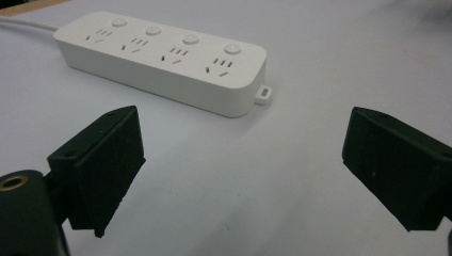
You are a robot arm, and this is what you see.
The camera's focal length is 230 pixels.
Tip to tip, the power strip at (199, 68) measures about 20.4 cm.
